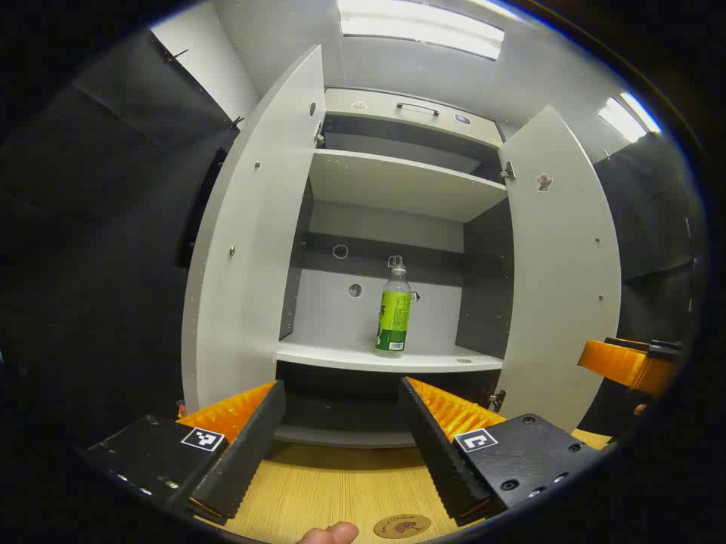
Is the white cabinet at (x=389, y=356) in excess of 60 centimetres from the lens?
No.
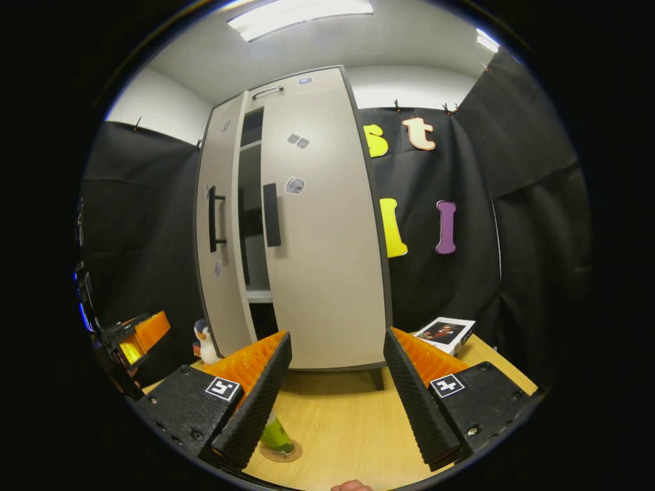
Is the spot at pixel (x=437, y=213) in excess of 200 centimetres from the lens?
No.
